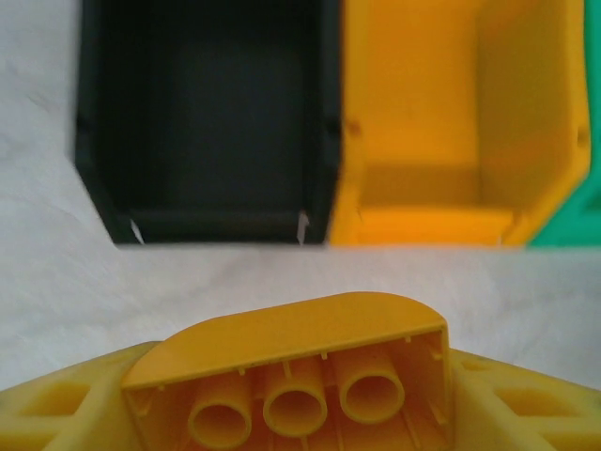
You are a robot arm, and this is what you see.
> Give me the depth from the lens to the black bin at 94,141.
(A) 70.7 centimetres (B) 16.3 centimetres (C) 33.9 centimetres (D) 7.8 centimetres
(B)
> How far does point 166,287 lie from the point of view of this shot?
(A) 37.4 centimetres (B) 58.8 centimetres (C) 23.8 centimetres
(C)
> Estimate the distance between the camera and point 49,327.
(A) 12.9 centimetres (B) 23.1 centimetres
(B)
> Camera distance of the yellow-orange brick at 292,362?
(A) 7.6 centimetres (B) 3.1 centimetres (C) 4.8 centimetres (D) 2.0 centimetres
(A)
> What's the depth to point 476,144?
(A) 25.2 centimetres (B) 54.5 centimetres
(A)
